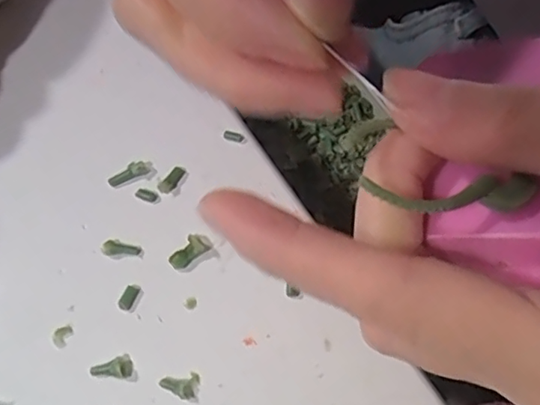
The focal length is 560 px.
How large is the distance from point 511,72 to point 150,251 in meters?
0.118

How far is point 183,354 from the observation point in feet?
0.552

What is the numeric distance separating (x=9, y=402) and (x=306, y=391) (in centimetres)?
8.6

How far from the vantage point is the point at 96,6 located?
0.219m

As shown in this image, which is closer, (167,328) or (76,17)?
(167,328)

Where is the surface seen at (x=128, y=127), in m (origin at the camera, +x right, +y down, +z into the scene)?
(-0.050, -0.026, 0.198)

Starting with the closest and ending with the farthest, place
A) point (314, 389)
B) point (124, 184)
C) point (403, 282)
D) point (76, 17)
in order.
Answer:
1. point (403, 282)
2. point (314, 389)
3. point (124, 184)
4. point (76, 17)

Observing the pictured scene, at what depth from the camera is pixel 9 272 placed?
17.6 cm

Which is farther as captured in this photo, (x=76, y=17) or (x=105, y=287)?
(x=76, y=17)

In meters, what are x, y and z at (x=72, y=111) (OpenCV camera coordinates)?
(-0.070, -0.032, 0.200)

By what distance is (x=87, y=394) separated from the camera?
0.537 feet

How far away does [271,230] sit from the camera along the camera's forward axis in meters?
0.109

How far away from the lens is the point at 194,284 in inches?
6.96

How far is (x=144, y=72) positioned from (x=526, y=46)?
127 mm

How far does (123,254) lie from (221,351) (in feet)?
0.142

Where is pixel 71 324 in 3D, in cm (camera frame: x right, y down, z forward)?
(-6.0, 3.7, 17.0)

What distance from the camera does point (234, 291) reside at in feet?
0.577

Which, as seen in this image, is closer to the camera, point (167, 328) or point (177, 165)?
point (167, 328)

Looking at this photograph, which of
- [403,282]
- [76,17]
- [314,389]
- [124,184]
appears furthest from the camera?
[76,17]

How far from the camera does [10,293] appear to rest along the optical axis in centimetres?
17.4

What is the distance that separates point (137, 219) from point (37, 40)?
0.084 m

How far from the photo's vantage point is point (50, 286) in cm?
17.5
